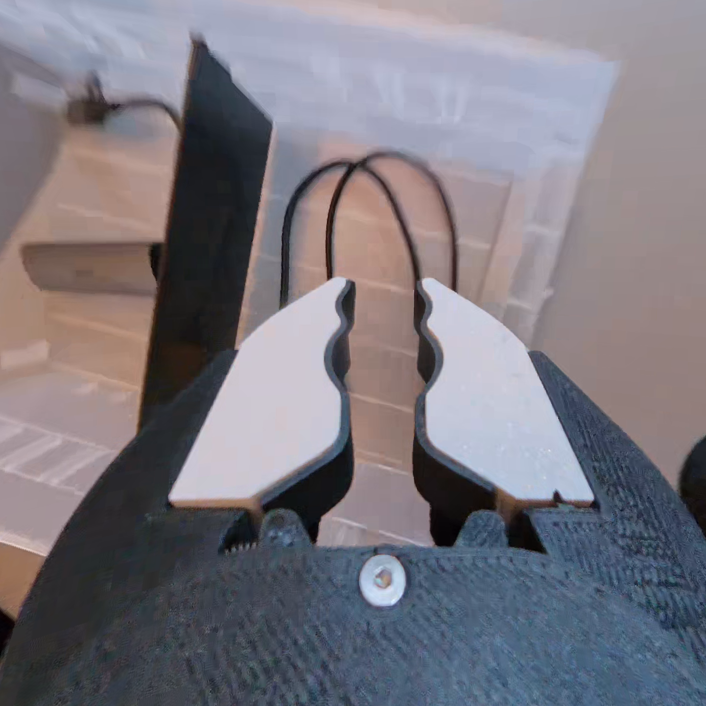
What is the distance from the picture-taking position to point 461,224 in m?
0.203

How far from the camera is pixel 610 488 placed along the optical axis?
0.065 m

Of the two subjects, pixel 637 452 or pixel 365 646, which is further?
pixel 637 452

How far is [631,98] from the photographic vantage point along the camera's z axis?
17.1 cm

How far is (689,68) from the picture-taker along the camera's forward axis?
16.3cm

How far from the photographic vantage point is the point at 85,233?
9.80 inches

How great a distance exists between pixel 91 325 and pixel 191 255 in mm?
138

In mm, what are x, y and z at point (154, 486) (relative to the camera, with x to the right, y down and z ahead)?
(-32, 21, 70)

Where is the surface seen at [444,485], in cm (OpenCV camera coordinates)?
(1.7, 2.3, 7.2)

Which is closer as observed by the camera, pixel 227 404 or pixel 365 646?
pixel 365 646

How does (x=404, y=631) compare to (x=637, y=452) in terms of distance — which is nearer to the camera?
(x=404, y=631)

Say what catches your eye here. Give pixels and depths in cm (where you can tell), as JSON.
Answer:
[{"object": "black upright slab", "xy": [210, 227], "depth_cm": 18.0}, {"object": "grey hub", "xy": [88, 266], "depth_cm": 21.7}, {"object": "clear bin", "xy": [551, 156]}]

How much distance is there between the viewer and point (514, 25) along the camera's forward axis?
0.174 metres

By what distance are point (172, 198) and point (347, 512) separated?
16.7 cm

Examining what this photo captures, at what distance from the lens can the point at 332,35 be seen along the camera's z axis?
0.367ft

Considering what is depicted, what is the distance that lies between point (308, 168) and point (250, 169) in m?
0.033

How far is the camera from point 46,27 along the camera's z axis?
164 mm

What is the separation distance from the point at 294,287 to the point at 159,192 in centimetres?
9.7
